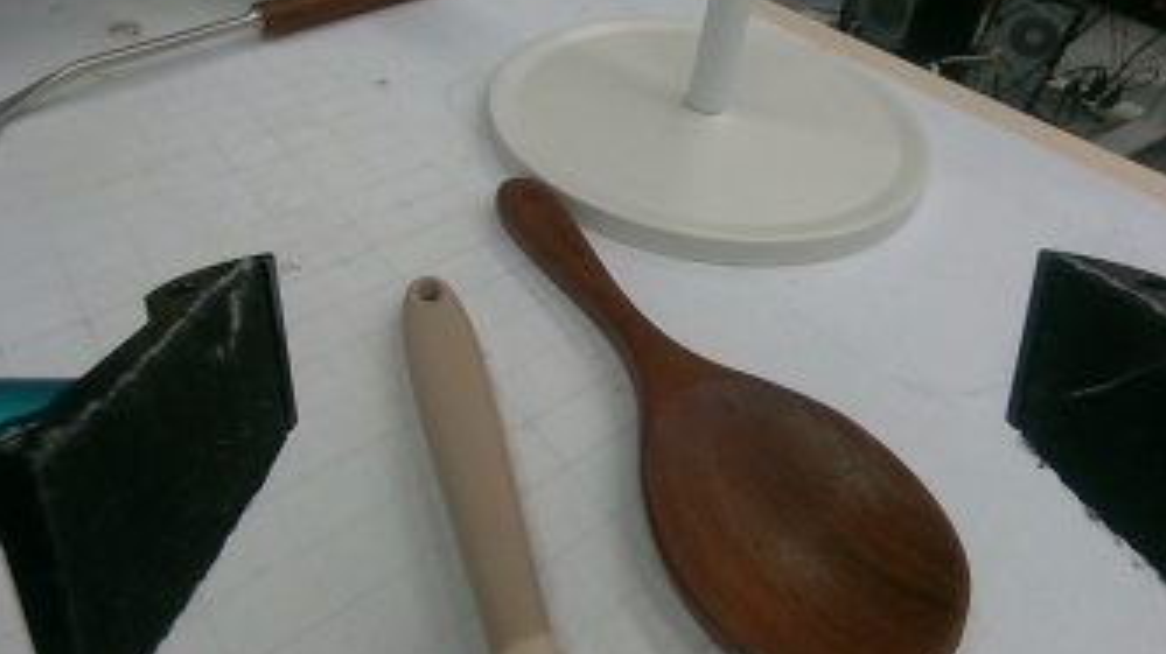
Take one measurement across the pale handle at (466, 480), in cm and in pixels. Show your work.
Real size ≈ 1.9 cm
Edges: (440, 487), (511, 469)
Size in pixels = sqrt((511 - 440)^2 + (487 - 469)^2) = 73 px
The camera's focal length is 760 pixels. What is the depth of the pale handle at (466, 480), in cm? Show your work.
Distance from the camera = focal length * real size / size in pixels = 760 * 1.9 / 73 = 19.8 cm
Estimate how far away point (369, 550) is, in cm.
19.4
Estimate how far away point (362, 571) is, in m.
0.189
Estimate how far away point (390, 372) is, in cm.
23.9
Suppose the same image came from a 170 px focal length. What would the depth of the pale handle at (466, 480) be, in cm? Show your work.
Distance from the camera = focal length * real size / size in pixels = 170 * 1.9 / 73 = 4.4 cm
